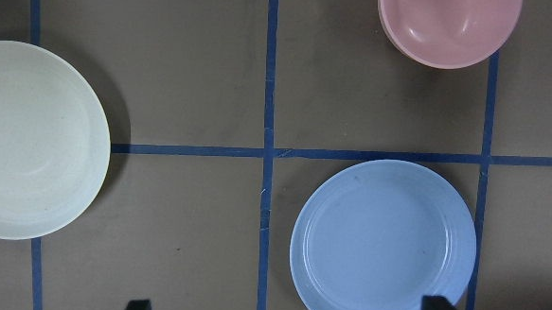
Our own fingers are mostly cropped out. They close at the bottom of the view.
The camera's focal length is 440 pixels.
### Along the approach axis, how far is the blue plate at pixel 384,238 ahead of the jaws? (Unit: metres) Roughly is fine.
0.32

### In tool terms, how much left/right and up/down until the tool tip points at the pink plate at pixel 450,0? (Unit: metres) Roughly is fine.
right: 0.19, then up: 0.18

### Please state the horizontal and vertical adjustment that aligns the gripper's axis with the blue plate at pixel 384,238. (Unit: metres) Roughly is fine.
right: 0.14, then down: 0.08

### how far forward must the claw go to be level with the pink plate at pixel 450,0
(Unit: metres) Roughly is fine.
0.31

